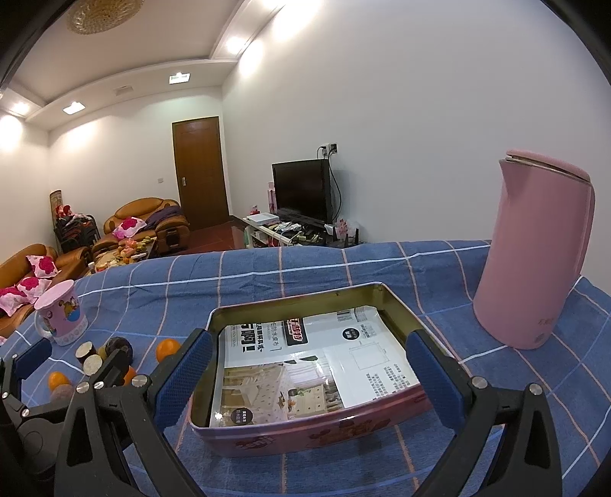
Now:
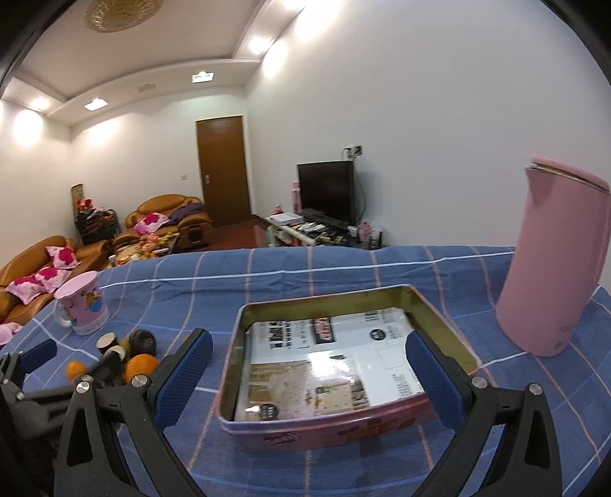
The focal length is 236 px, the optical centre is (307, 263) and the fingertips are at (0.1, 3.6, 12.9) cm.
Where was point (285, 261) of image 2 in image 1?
[255, 262]
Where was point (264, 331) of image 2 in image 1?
[236, 334]
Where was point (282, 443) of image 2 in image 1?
[255, 448]
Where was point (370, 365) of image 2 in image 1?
[344, 365]
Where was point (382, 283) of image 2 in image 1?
[353, 281]
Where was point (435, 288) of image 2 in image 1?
[408, 284]
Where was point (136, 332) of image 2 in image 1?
[112, 340]
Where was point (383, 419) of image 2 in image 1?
[358, 421]
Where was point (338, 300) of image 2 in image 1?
[309, 300]
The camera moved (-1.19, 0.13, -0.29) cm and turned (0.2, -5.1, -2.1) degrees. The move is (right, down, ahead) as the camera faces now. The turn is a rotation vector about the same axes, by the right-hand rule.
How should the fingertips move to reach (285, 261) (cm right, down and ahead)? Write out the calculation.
Match in image 1: (255, 262)
Lens distortion: small
With the camera's turn undone = (255, 262) rotated by (-0.2, 5.1, 2.1) degrees = (277, 261)
Shift in x = 277 - 285 = -8 px, too small to triangulate
Depth by eye ~ 33.3 cm
Right of the camera = (x - centre x) * depth / focal length = (285 - 307) * 33.3 / 236 = -3.1 cm
Down from the camera = (y - centre y) * depth / focal length = (261 - 263) * 33.3 / 236 = -0.3 cm
From the fingertips = (right, down, depth) - fingertips = (-3.1, -0.3, 33.3) - (0.1, 3.6, 12.9) = (-3.2, -3.9, 20.4) cm
Would closing now pinch that exact spot? no
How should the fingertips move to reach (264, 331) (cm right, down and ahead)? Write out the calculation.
Match in image 1: (236, 334)
Lens distortion: small
With the camera's turn undone = (236, 334) rotated by (-0.2, 5.1, 2.1) degrees = (256, 331)
Shift in x = 256 - 264 = -8 px, too small to triangulate
Depth by eye ~ 26.2 cm
Right of the camera ~ -5.1 cm
Down from the camera ~ 7.9 cm
From the fingertips = (right, down, depth) - fingertips = (-5.1, 7.9, 26.2) - (0.1, 3.6, 12.9) = (-5.2, 4.3, 13.3) cm
Would closing now pinch that exact spot? no
